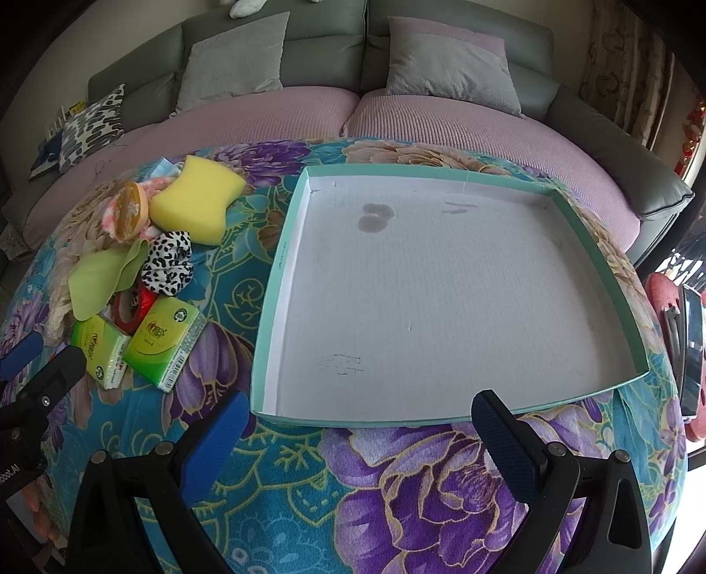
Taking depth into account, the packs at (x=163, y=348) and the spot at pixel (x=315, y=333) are 11 cm apart.
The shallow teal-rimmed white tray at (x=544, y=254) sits 21 cm from the camera.
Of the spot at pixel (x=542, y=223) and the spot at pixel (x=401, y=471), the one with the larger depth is the spot at pixel (x=542, y=223).
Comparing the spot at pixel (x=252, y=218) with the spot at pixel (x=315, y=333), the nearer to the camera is the spot at pixel (x=315, y=333).
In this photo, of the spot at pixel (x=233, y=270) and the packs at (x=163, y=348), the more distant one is the spot at pixel (x=233, y=270).
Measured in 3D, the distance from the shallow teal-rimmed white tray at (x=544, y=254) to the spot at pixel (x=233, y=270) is 28 cm.
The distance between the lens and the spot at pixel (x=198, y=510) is 11 cm.
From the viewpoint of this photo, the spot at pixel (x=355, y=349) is 17 cm away.
